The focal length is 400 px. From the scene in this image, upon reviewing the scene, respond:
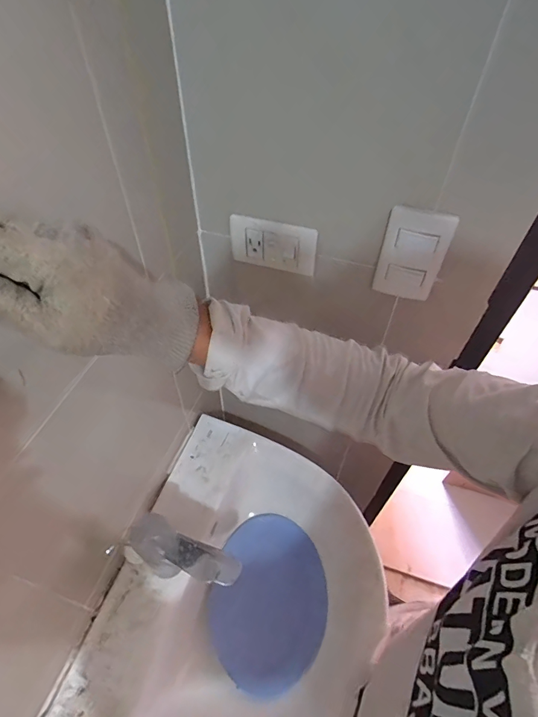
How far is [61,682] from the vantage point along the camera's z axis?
0.51 meters

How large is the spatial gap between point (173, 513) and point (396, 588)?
91.6cm

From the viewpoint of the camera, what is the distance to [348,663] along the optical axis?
0.55 m

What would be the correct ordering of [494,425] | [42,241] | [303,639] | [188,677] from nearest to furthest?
[42,241], [494,425], [188,677], [303,639]

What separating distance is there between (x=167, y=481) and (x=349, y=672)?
378mm

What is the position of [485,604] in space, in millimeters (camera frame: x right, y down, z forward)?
(140, 159, 258)

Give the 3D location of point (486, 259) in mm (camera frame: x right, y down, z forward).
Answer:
(233, -106, 430)

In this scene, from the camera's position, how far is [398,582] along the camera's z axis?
125.9 cm

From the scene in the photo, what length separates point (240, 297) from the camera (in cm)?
60.4

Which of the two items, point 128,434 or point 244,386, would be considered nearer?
point 244,386

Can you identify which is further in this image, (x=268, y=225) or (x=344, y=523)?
(x=344, y=523)

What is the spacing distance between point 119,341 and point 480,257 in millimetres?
376

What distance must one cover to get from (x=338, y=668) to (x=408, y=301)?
509 millimetres

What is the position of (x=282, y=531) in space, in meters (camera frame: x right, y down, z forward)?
(0.023, 0.295, 0.684)

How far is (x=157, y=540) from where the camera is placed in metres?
0.48

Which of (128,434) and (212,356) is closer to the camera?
(212,356)

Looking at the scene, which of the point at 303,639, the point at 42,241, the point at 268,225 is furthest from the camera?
the point at 303,639

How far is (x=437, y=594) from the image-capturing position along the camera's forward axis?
4.088ft

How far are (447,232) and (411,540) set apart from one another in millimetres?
1292

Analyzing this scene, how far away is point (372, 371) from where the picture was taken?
372 millimetres

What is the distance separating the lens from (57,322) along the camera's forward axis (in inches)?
9.59

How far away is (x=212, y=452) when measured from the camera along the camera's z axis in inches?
28.07

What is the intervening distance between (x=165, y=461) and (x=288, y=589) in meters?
0.29
